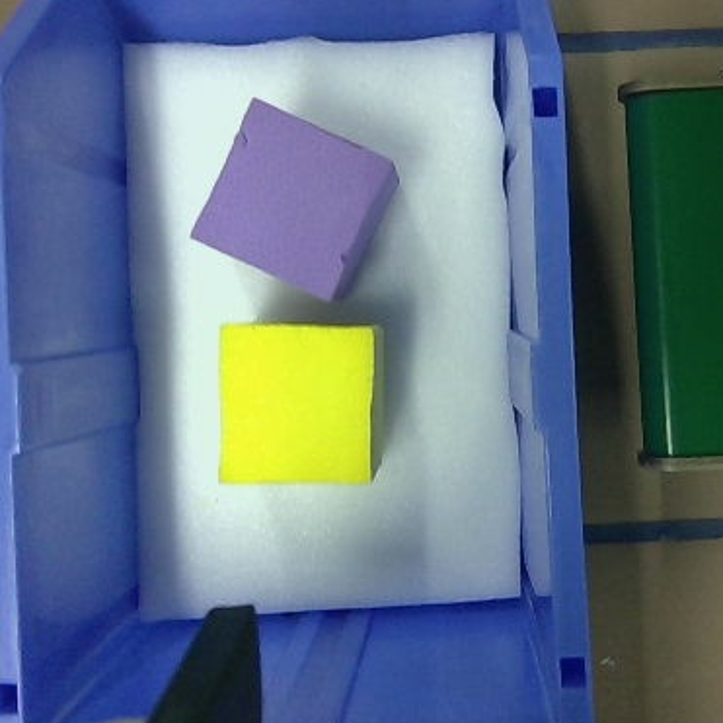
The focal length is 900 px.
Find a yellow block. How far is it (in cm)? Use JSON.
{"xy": [299, 406], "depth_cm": 34.8}
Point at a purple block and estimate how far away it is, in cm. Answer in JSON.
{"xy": [293, 199], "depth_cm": 35.3}
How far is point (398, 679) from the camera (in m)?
0.351
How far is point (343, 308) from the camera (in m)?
0.404
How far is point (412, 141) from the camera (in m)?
0.407
